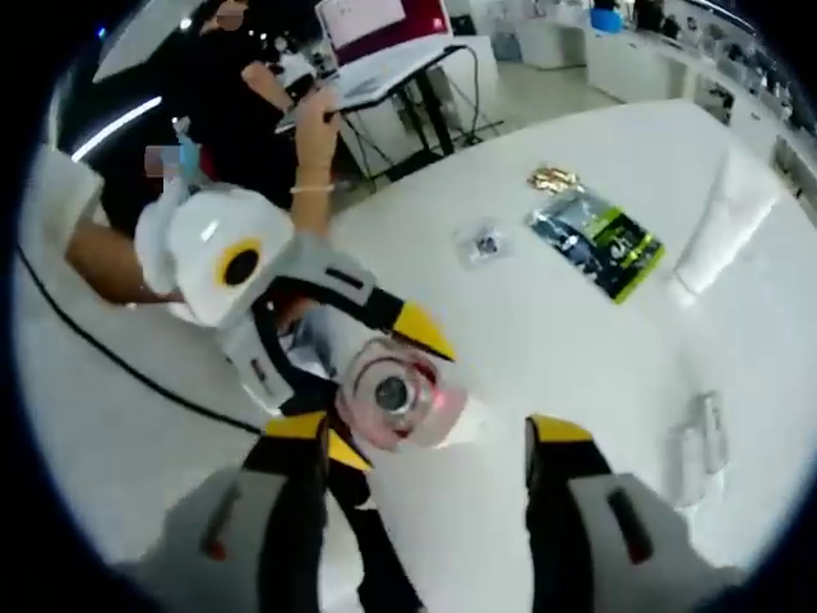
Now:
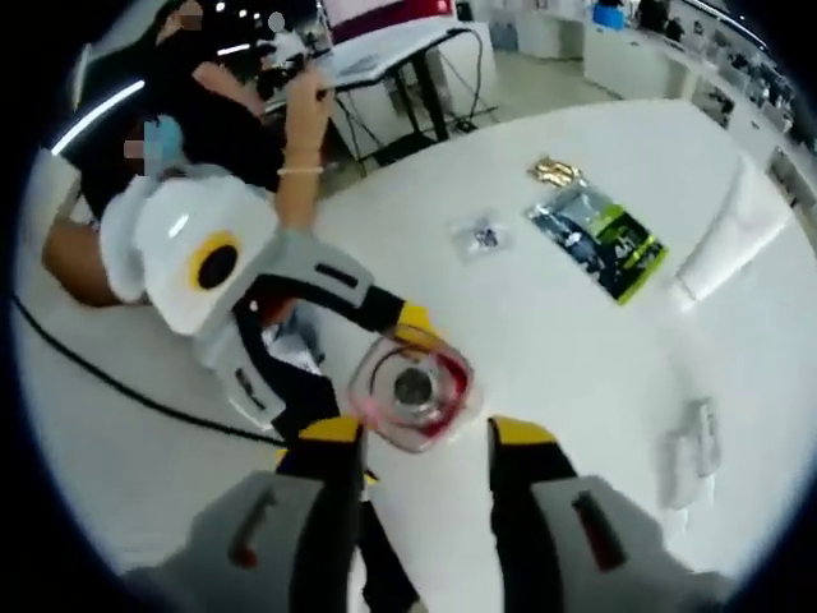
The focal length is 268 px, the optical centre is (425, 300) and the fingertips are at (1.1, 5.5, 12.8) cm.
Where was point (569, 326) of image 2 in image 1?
[568, 326]
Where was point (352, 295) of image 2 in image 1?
[358, 296]
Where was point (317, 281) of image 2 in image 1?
[326, 283]
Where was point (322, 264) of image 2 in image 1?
[331, 268]
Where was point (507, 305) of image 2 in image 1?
[507, 309]
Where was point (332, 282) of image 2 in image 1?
[340, 284]
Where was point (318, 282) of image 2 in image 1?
[328, 284]
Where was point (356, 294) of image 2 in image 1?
[361, 295]
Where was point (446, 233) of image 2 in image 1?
[449, 242]
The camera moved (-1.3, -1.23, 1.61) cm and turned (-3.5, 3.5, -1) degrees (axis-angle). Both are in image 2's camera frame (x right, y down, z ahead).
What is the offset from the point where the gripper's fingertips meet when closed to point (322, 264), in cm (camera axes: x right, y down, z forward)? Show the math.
Match in image 1: (331, 268)
Lens distortion: small
With the camera's turn undone = (331, 268) rotated by (3.5, -3.5, 1) degrees = (312, 248)
Parallax in y = 248 − 264 = -16 px
Pixels from centre = 248 − 300 = -52 px
Depth = (focal length × move down − pixels from centre × move ahead) ÷ parallax = (268 × (-1.23) − (-52) × 1.61) ÷ (-16) = (-329.64 − (-83.72)) ÷ (-16) = -245.92 ÷ (-16) = 15.4 cm
Right of the camera ≈ -6.3 cm
Down from the camera ≈ -2.1 cm
Offset = (right, down, depth) − fingertips = (-6.3, -2.1, 15.4) − (1.1, 5.5, 12.8) = (-7.4, -7.6, 2.6) cm
If I closed now, would that point be between the fingertips? no
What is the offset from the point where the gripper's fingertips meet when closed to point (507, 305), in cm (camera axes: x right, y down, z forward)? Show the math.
Match in image 1: (507, 309)
Lens distortion: small
With the camera's turn undone = (507, 309) rotated by (3.5, -3.5, 1) degrees = (489, 294)
Parallax in x = 489 − 507 = -18 px
Pixels from centre = 489 − 425 = 64 px
Depth = (focal length × move right − pixels from centre × move ahead) ÷ parallax = (268 × (-1.3) − 64 × 1.61) ÷ (-18) = (-348.4 − 103.04) ÷ (-18) = -451.44 ÷ (-18) = 25.1 cm
Right of the camera ≈ 8.0 cm
Down from the camera ≈ 0.5 cm
Offset = (right, down, depth) − fingertips = (8.0, 0.5, 25.1) − (1.1, 5.5, 12.8) = (6.9, -5.0, 12.3) cm
If I closed now, would that point be between the fingertips? no
